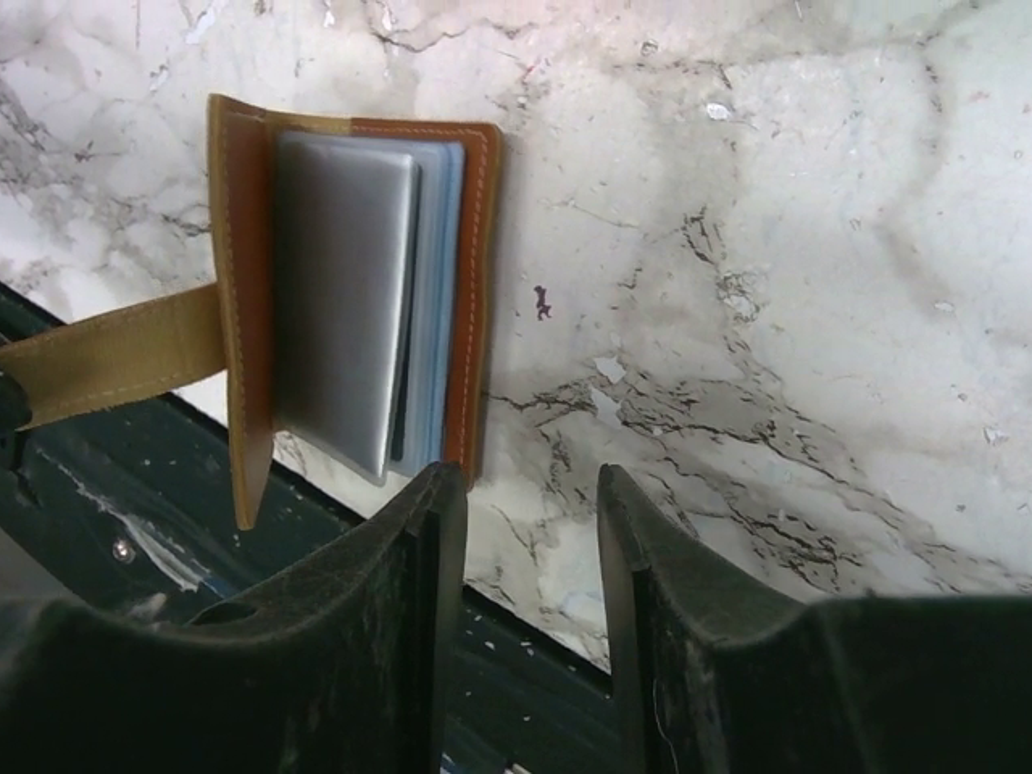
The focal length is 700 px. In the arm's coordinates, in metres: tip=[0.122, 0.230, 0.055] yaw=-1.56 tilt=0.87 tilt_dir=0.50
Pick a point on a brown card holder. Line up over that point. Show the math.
Brown card holder: pixel (115, 358)
Going straight down, the gripper lands at: (615, 442)
Gap right in the image ≈ -0.077 m
Gap up in the image ≈ 0.027 m
Image right, in the arm's axes = (cos(yaw), sin(yaw)) = (cos(-1.56), sin(-1.56)) = (0.011, -1.000)
Image up, in the arm's axes = (-sin(yaw), cos(yaw)) = (1.000, 0.011)
Move = gap right · image right + gap up · image up = -0.077 · (0.011, -1.000) + 0.027 · (1.000, 0.011) = (0.026, 0.077) m
Target = tip + move = (0.122, 0.230) + (0.026, 0.077) = (0.148, 0.307) m
Length of the move = √(0.026² + 0.077²) = 0.081 m
Lined up before the move (within 0.02 m)? 0.081 ≥ 0.02, so no
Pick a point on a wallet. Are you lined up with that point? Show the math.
Wallet: pixel (337, 318)
Going straight down, the gripper lands at: (615, 442)
Gap right in the image ≈ -0.074 m
Gap up in the image ≈ 0.034 m
Image right, in the arm's axes = (cos(yaw), sin(yaw)) = (cos(-1.56), sin(-1.56)) = (0.011, -1.000)
Image up, in the arm's axes = (-sin(yaw), cos(yaw)) = (1.000, 0.011)
Move = gap right · image right + gap up · image up = -0.074 · (0.011, -1.000) + 0.034 · (1.000, 0.011) = (0.033, 0.074) m
Target = tip + move = (0.122, 0.230) + (0.033, 0.074) = (0.155, 0.304) m
Length of the move = √(0.033² + 0.074²) = 0.081 m
Lined up (within 0.02 m)? 0.081 ≥ 0.02, so no
